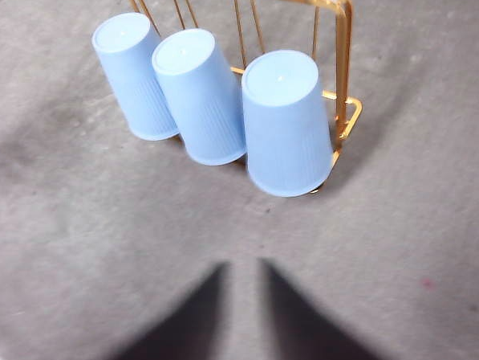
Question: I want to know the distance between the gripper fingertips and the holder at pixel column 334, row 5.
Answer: 21.4 centimetres

